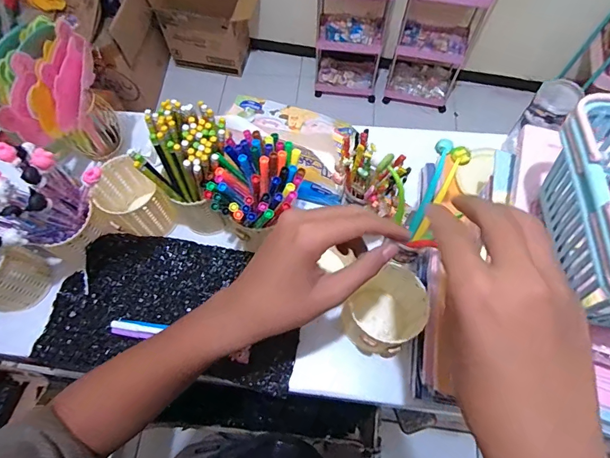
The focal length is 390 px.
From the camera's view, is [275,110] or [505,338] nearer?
[505,338]

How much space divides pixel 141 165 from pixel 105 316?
0.22 metres

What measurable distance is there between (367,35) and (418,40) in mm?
220

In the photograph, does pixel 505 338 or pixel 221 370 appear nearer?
pixel 505 338

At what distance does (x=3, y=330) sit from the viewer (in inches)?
19.46

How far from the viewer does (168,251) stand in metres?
0.53

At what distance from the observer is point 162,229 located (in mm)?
534

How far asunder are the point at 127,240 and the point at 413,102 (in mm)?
1759

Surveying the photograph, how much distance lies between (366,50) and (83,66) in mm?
1475

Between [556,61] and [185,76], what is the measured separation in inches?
69.15

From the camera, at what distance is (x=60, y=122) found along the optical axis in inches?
18.92

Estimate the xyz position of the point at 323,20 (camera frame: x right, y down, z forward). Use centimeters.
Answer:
(7.5, -91.8, 170.6)

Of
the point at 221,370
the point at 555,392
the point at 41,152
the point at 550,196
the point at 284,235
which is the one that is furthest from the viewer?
the point at 221,370

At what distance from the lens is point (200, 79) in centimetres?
200.3

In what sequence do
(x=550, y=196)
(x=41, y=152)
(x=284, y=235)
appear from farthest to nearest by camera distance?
(x=41, y=152) → (x=550, y=196) → (x=284, y=235)

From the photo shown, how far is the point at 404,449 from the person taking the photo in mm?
1386

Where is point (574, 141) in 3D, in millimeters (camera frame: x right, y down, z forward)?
(187, -61, 284)

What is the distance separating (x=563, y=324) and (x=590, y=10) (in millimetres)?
1909

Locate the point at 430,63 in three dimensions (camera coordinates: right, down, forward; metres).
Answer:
(0.607, -0.814, 1.939)

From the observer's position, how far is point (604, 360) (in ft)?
1.03

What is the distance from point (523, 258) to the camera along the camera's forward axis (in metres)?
0.22

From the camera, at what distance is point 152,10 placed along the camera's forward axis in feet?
5.74

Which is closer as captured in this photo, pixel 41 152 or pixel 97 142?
pixel 41 152
